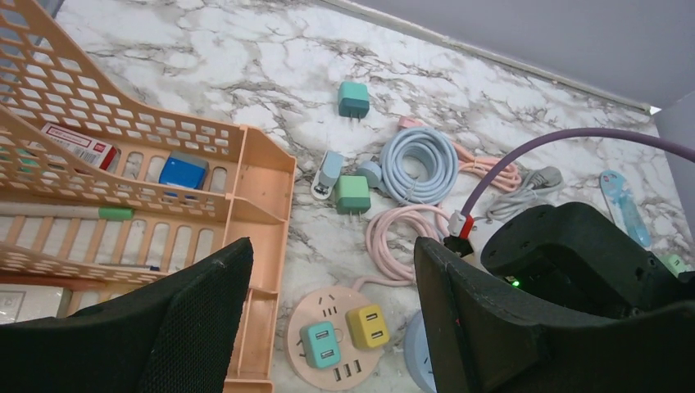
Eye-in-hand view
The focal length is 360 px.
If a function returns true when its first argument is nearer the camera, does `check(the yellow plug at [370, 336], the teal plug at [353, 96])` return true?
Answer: Yes.
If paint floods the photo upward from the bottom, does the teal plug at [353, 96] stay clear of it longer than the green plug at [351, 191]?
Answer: Yes.
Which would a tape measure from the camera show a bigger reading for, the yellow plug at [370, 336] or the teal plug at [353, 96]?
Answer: The teal plug.
